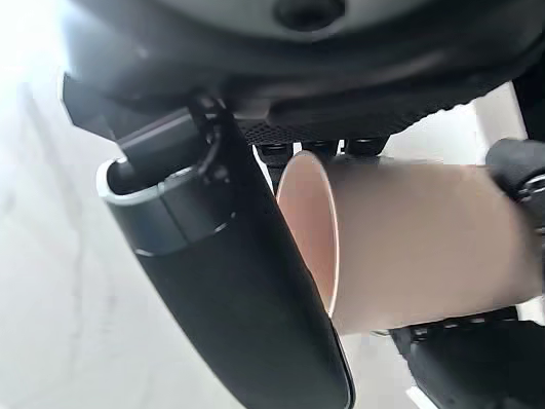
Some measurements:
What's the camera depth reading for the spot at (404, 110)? Close to 62 mm.
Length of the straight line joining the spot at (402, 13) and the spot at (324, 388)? Just about 79 mm.
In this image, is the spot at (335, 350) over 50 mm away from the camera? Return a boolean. True
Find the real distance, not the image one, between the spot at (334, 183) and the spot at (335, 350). Just about 63 mm.
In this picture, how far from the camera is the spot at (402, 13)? Close to 44 mm.
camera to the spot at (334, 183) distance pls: Its depth is about 118 mm.
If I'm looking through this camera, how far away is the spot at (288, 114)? Depth: 63 mm.
